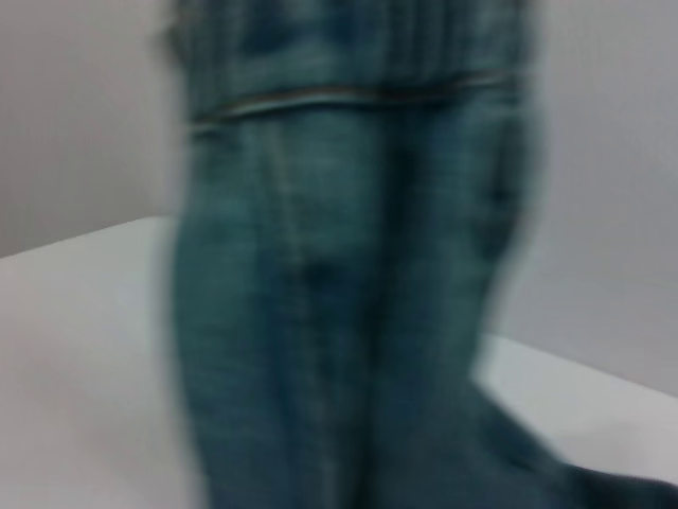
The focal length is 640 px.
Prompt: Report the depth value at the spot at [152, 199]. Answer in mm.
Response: 714 millimetres

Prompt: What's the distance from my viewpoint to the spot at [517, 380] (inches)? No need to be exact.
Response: 16 inches

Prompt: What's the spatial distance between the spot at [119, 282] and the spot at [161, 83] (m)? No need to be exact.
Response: 0.20 metres

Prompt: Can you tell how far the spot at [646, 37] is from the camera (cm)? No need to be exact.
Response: 32 centimetres

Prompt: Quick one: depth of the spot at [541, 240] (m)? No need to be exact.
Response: 0.40 metres

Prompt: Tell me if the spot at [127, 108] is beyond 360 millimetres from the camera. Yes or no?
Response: yes

